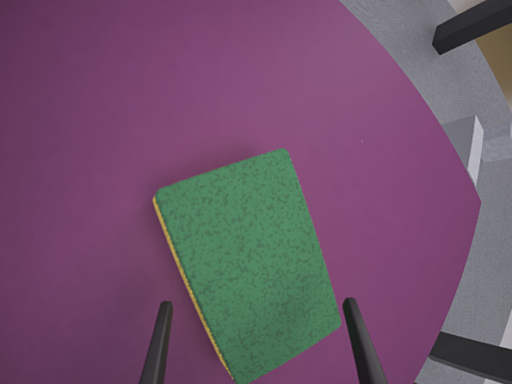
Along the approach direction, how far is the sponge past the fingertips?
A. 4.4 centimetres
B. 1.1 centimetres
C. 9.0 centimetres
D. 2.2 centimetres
D.
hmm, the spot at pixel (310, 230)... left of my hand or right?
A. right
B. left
A.
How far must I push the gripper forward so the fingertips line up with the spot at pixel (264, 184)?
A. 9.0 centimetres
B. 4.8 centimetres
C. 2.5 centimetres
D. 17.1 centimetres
B.
